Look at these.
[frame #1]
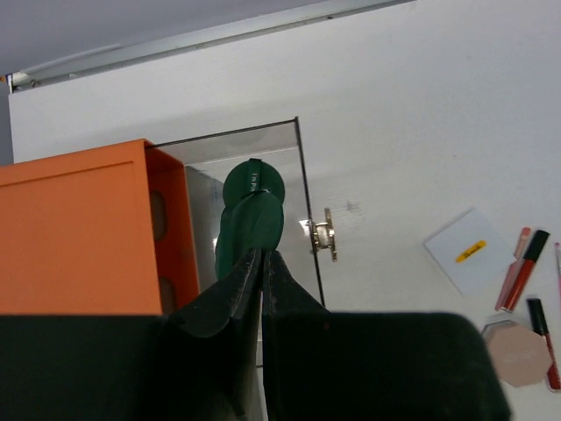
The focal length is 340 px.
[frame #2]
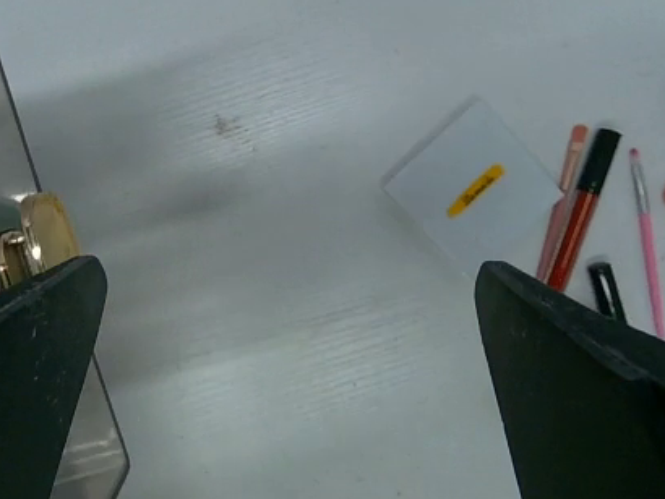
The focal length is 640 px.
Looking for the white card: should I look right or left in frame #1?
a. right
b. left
a
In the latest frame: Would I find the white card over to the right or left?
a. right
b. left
a
